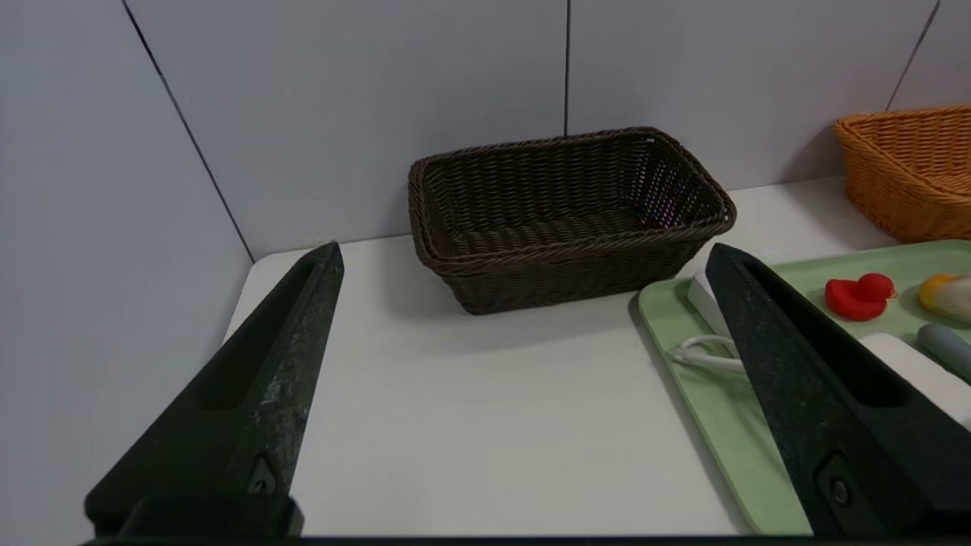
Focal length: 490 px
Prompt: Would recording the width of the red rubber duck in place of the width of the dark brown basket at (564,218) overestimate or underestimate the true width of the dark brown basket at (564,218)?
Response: underestimate

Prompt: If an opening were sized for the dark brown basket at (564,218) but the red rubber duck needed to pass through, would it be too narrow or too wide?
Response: too wide

